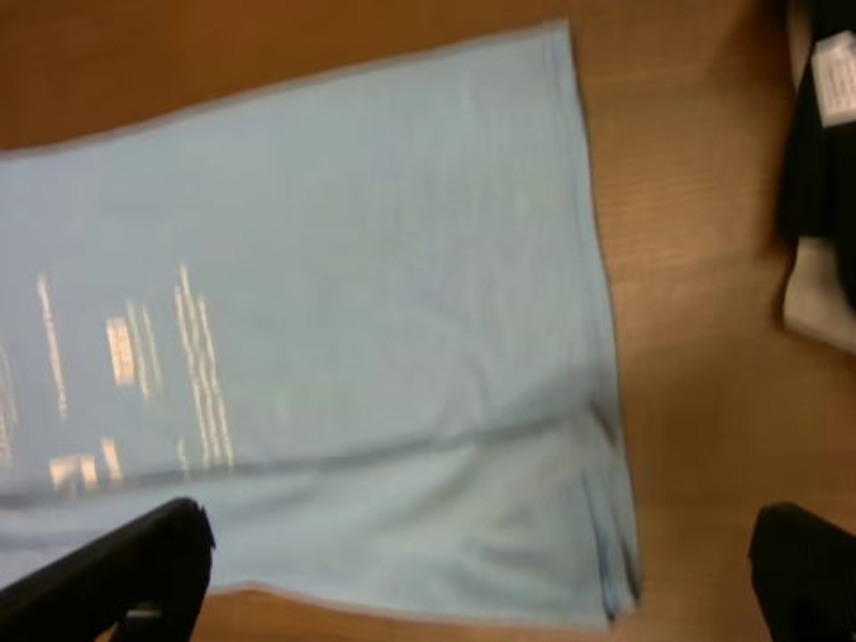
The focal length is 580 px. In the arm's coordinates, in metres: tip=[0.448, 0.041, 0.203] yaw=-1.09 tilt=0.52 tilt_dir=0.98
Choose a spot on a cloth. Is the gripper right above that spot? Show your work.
Cloth: at (264, 311)
Going straight down, the gripper lands at: (590, 396)
Offset right in the picture ~ -0.196 m
Offset up in the picture ~ 0.045 m
Picture right, in the arm's axes = (cos(yaw), sin(yaw)) = (cos(-1.09), sin(-1.09)) = (0.462, -0.887)
Picture up, in the arm's axes = (-sin(yaw), cos(yaw)) = (0.887, 0.462)
Move = offset right * picture right + offset up * picture up = -0.196 * (0.462, -0.887) + 0.045 * (0.887, 0.462) = (-0.051, 0.195) m
New position = tip + move = (0.448, 0.041) + (-0.051, 0.195) = (0.397, 0.236) m
Distance to move = sqrt((-0.051)**2 + 0.195**2) = 0.202 m
Lined up (within 0.02 m)? 0.202 >= 0.02, so no
